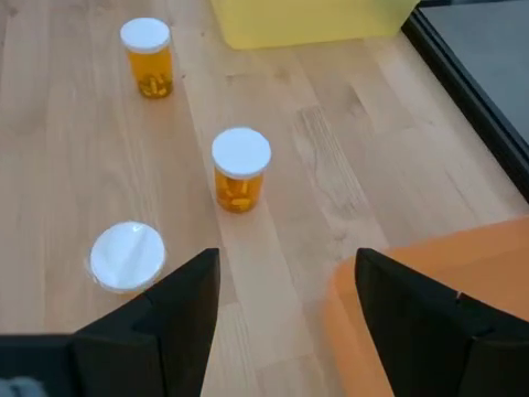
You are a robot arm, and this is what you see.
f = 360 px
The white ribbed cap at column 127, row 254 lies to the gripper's left.
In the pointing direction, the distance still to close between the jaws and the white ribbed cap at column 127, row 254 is 10 cm.
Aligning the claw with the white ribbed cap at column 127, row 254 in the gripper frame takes 9 cm to the left and 5 cm down.
